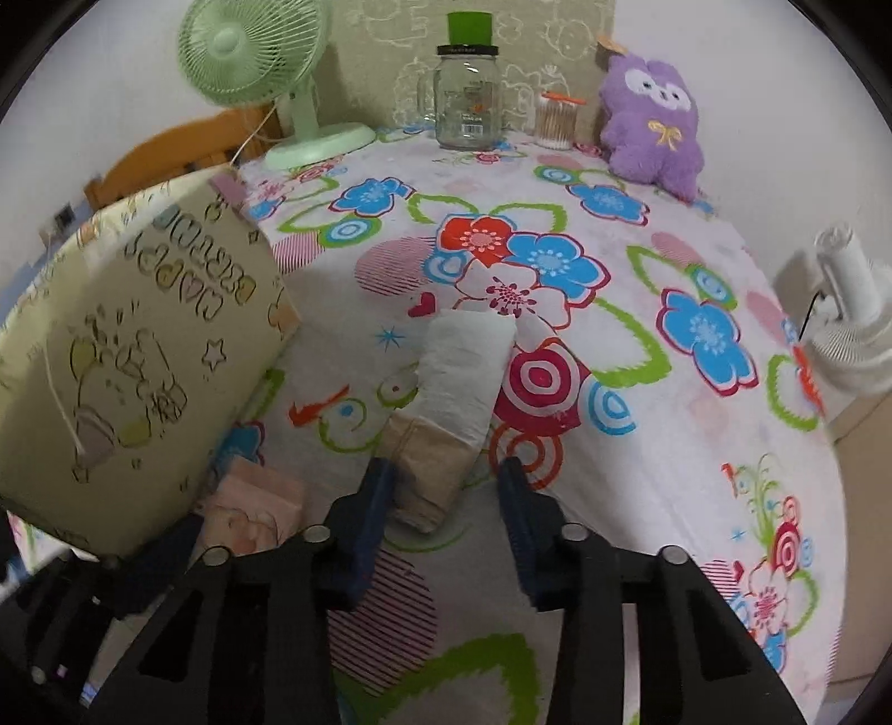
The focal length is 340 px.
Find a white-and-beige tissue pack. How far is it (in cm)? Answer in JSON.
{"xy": [463, 368], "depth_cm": 13.9}
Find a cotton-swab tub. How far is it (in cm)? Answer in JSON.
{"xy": [558, 120], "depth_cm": 32.8}
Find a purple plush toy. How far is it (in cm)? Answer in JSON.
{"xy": [653, 123], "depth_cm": 25.2}
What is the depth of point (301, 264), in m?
0.214
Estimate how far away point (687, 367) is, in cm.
15.2
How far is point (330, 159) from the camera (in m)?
0.365
